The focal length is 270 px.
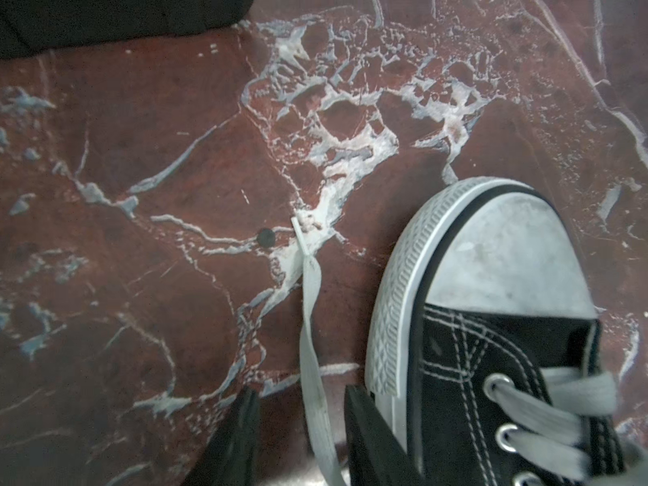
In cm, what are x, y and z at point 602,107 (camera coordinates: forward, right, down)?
(20.8, 19.3, -8.9)

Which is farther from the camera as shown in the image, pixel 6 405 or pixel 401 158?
pixel 401 158

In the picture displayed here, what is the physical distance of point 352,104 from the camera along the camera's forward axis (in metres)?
0.147

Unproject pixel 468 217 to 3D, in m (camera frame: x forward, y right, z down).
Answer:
(0.110, 0.055, -0.009)

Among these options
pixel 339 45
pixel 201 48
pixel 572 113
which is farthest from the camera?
pixel 572 113

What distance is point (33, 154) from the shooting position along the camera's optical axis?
9.8cm

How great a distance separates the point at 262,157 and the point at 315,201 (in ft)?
0.104

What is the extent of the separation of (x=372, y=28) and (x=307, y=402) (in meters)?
0.189

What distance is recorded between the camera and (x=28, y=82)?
0.334ft

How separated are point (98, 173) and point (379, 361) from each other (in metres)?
0.135

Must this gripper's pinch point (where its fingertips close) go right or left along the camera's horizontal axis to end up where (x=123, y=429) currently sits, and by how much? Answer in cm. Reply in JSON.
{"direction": "left", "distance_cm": 6.4}

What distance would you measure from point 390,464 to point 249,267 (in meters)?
0.080

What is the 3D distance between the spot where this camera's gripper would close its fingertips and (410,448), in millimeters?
41

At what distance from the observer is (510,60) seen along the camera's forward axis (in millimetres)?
190

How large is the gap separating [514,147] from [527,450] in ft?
0.492

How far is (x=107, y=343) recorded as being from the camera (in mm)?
95

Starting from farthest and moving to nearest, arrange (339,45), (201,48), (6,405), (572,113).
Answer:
(572,113) → (339,45) → (201,48) → (6,405)

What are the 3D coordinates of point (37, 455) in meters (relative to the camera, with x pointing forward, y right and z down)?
(0.084, -0.097, 0.068)

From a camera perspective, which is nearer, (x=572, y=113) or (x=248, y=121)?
(x=248, y=121)

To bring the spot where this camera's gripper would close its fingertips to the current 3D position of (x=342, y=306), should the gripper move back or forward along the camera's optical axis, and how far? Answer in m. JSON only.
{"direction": "forward", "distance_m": 0.030}

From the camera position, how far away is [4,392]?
8.4 centimetres

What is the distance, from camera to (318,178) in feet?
0.437

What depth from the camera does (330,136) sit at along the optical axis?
140 millimetres

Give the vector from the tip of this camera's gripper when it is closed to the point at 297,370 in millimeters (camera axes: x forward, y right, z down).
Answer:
(19, -3, 0)

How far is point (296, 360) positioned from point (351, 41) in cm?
16.0

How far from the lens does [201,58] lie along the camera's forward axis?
0.414 feet

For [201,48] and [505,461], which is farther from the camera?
[201,48]
